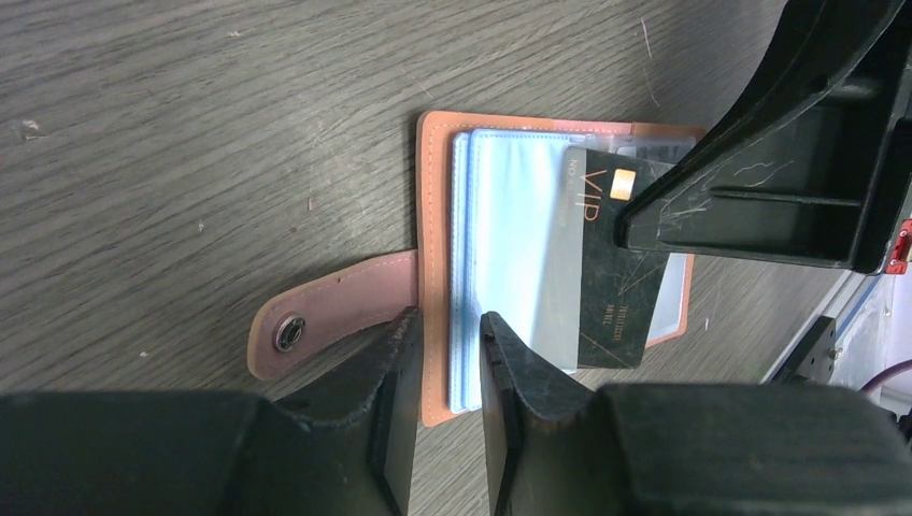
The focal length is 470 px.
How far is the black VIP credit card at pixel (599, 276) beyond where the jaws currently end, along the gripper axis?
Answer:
Around 2.9 cm forward.
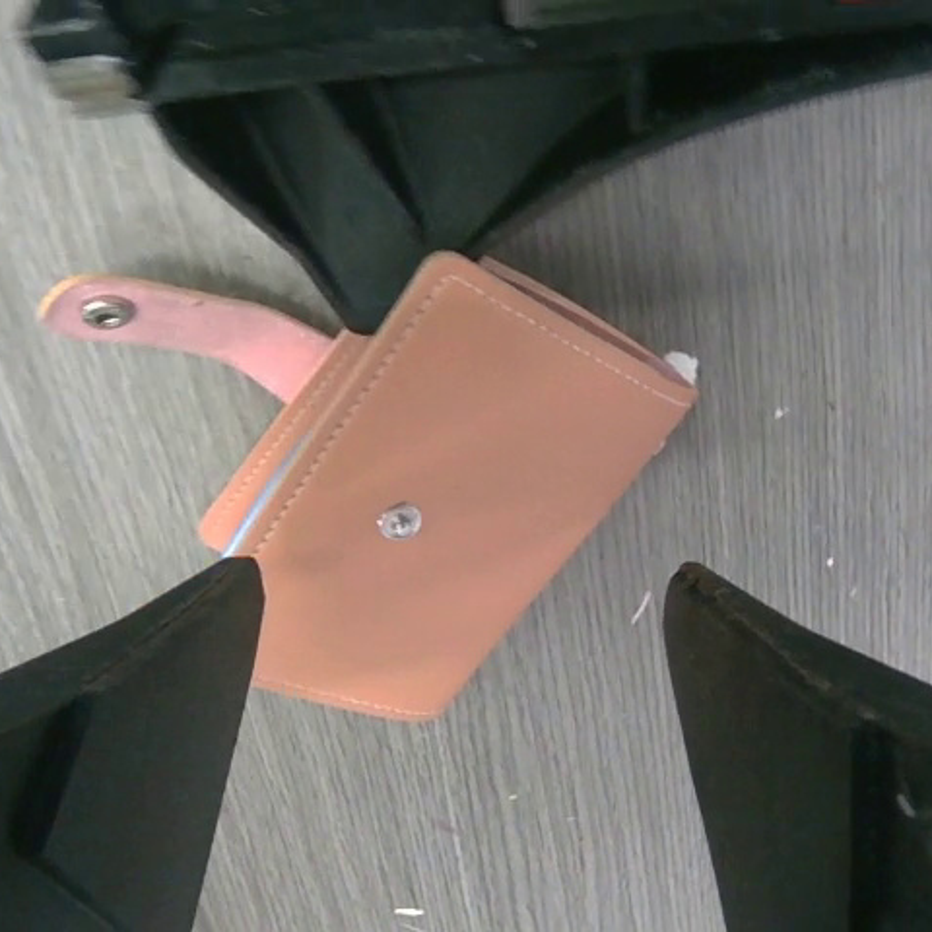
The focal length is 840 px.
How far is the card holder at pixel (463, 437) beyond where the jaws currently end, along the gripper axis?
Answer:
Around 2.8 cm forward.
